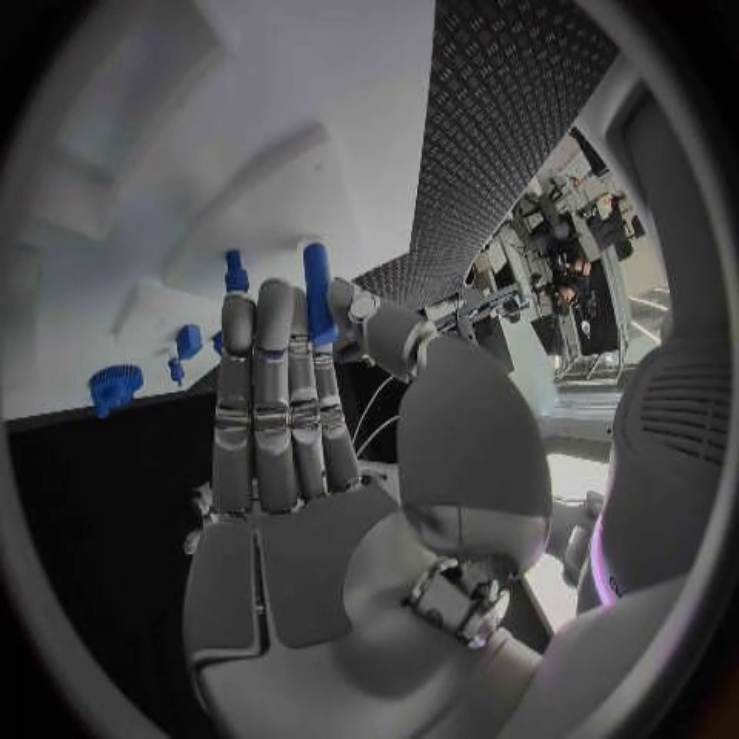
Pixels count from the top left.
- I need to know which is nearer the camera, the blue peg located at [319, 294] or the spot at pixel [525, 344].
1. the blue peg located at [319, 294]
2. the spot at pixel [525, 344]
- 1
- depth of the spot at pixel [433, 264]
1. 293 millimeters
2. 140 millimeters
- 1
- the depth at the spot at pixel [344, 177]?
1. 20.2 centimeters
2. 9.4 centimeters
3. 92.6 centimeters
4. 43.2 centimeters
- 2
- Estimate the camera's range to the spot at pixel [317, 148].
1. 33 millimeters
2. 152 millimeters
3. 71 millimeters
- 3
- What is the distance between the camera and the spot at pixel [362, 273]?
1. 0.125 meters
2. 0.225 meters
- 2
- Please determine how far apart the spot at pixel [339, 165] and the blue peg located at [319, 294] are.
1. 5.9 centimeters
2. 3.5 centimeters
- 1
